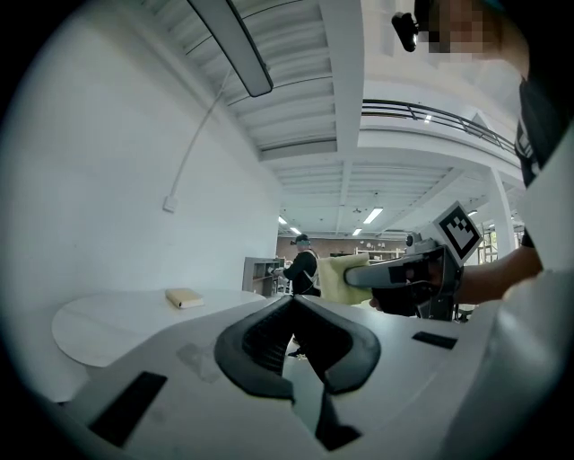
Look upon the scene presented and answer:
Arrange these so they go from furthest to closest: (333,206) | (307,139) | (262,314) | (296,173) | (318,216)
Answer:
(318,216) → (333,206) → (296,173) → (307,139) → (262,314)

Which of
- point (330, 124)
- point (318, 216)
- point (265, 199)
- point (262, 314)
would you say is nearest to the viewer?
point (262, 314)

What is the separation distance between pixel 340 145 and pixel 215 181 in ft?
4.61

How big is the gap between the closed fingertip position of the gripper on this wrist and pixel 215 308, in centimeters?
79.0

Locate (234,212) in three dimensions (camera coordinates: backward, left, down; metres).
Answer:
(-1.411, 0.591, -0.188)

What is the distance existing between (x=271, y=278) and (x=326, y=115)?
2250 mm

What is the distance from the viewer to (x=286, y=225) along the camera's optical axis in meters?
3.94

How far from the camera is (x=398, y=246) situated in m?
3.79

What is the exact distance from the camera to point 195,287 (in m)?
0.94

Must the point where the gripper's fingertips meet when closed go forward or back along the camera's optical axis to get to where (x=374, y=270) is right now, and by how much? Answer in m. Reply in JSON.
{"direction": "forward", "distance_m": 0.030}

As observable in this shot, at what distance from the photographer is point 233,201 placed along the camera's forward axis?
1.39m

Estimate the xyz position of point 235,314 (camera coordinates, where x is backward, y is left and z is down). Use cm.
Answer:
(-7.0, 3.2, 5.1)

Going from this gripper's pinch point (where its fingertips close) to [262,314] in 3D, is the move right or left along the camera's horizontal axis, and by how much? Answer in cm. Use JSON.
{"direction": "left", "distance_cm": 2.4}

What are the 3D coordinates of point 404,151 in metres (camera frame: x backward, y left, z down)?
(-1.170, -1.367, -0.923)

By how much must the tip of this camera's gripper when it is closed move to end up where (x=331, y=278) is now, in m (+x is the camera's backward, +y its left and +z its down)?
(-0.060, -0.049, 0.012)

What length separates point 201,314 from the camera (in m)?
0.53

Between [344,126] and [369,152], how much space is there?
483 millimetres

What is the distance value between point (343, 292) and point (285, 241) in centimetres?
399.8

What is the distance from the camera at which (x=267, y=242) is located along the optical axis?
2197 millimetres

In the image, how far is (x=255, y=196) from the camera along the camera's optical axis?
5.886 feet

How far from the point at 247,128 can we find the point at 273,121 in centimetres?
35.6

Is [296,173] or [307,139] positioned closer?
[307,139]

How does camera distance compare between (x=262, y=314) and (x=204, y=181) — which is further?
(x=204, y=181)

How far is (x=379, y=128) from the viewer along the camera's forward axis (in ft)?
4.04

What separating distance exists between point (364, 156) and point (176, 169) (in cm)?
194.5

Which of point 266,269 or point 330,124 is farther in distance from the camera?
point 266,269

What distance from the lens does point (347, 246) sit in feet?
13.71
